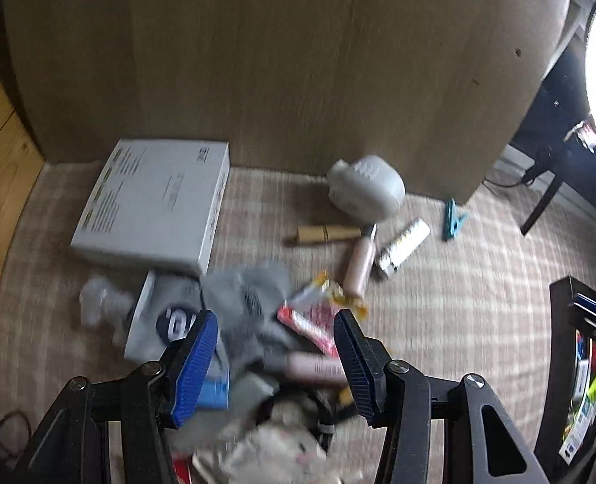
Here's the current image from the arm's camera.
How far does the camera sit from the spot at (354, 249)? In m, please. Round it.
0.23 meters
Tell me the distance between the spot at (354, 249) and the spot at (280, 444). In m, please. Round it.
0.17 meters
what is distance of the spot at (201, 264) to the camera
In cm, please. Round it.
18 centimeters
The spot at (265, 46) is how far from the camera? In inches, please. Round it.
6 inches
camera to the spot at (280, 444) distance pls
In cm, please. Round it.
15 centimeters
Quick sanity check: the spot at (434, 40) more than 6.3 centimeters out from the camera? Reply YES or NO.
YES
